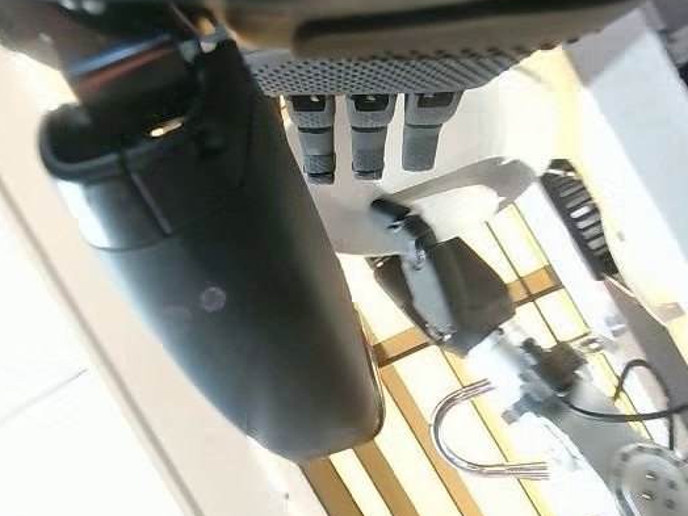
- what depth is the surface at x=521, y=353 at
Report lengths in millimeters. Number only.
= 342
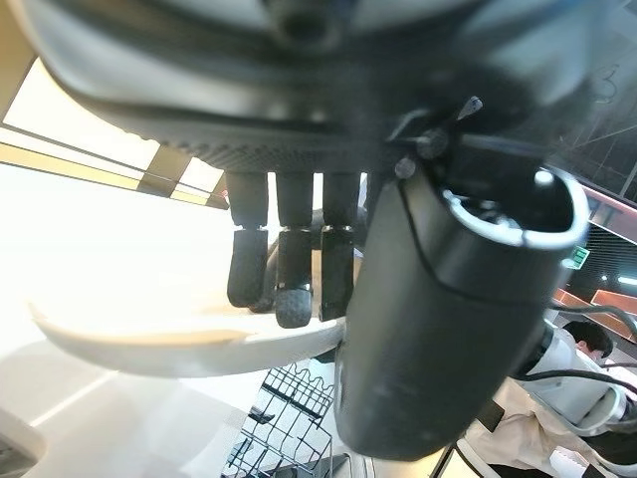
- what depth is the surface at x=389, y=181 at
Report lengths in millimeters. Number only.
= 63
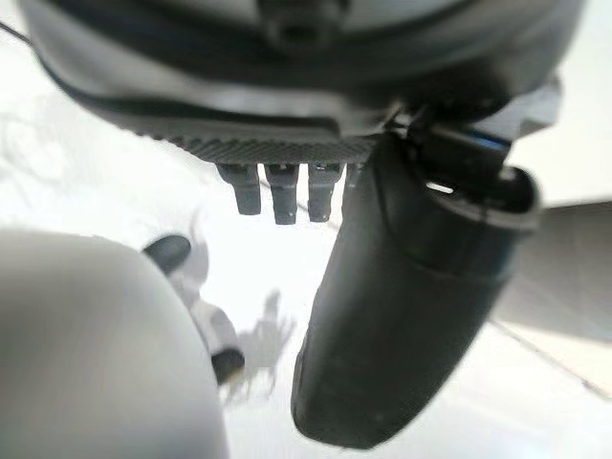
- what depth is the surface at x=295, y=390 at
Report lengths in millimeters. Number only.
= 89
